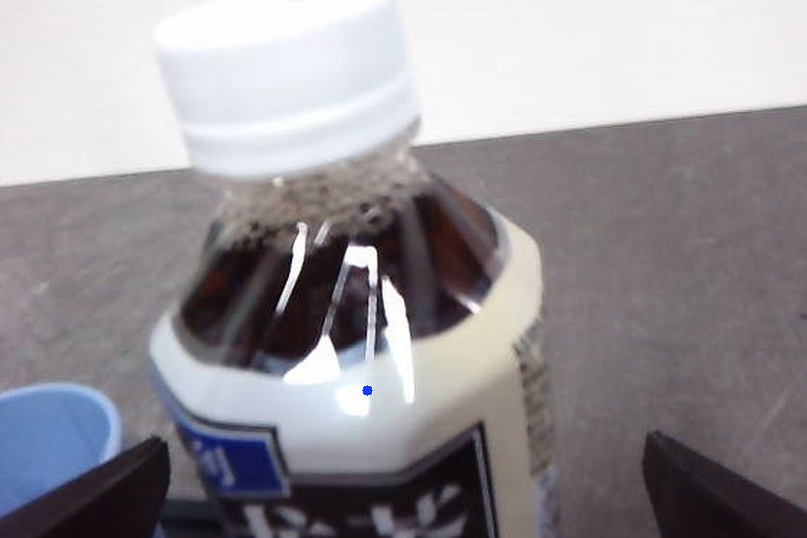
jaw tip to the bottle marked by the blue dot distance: 4.4cm
